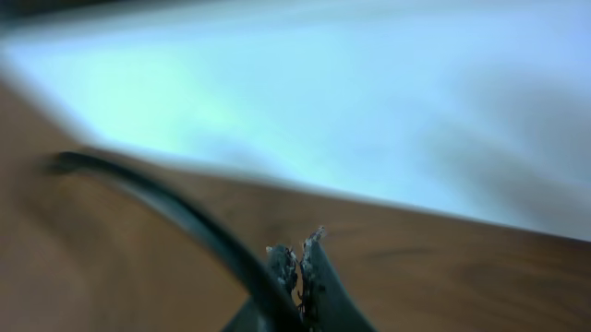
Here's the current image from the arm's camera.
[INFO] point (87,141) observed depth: 93.1cm
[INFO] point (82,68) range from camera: 60.8cm
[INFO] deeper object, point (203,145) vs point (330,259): point (203,145)
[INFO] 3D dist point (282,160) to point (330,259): 19.9cm
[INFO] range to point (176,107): 57.5cm
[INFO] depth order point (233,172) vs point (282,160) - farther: point (233,172)
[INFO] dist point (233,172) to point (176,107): 20.5cm
